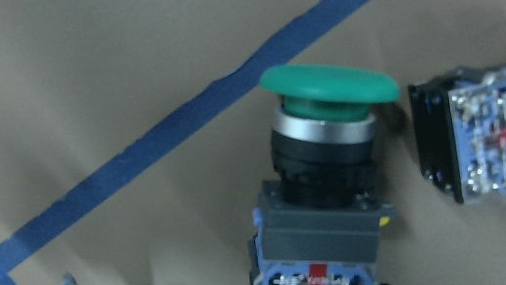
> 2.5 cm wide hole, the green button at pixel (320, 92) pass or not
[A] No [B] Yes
B
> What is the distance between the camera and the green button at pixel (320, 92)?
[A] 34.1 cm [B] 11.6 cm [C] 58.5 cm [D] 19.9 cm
B
